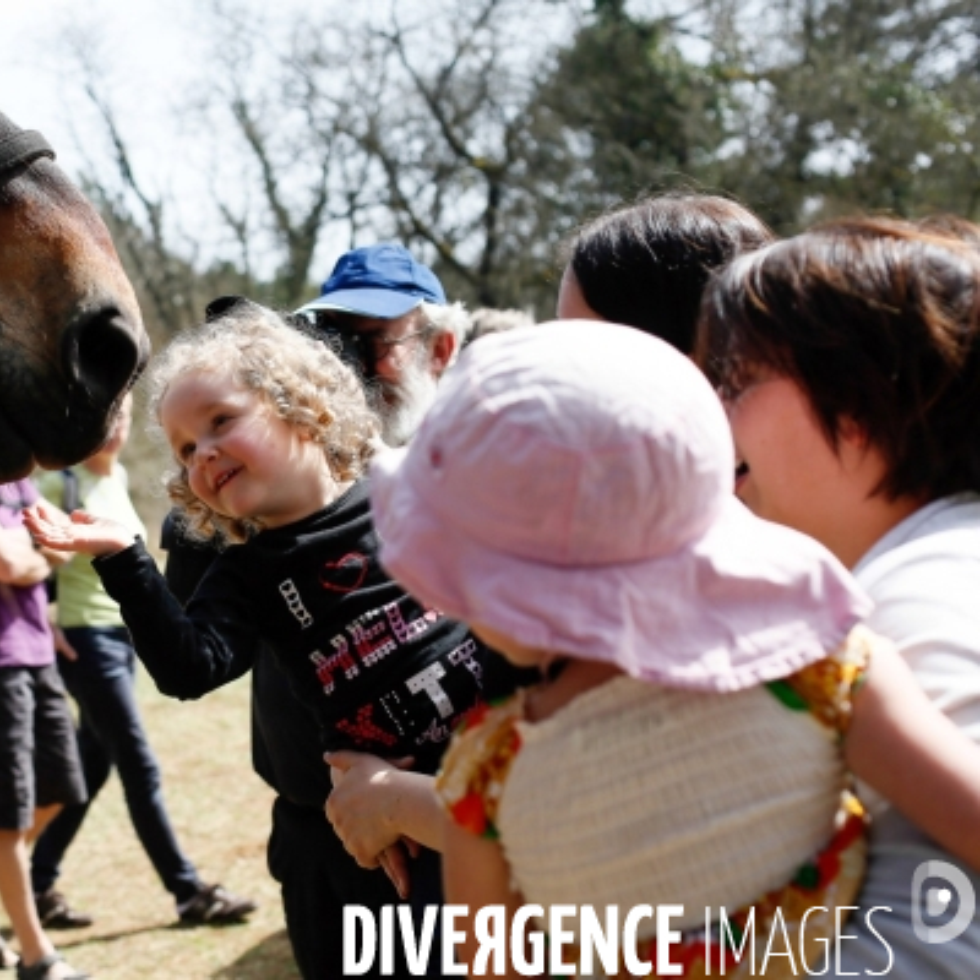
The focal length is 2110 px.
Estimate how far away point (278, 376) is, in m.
2.16
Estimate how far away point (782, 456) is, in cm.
169.1
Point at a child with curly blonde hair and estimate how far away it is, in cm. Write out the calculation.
Position in the image: (282, 550)
Edges: (170, 349), (420, 770)
Size in the image = sqrt((420 - 170)^2 + (770 - 349)^2) = 490 px
Physical size: about 49.2 cm
Distance from the camera = focal length * physical size / size in the image = 2110 * 49.2 / 490 = 211.9 cm
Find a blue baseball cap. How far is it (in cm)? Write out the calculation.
Position in the image: (378, 285)
Edges: (297, 312), (437, 278)
Size in the image = sqrt((437 - 297)^2 + (312 - 278)^2) = 144 px
Physical size: about 19.1 cm
Distance from the camera = focal length * physical size / size in the image = 2110 * 19.1 / 144 = 279.9 cm
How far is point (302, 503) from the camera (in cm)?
215.2
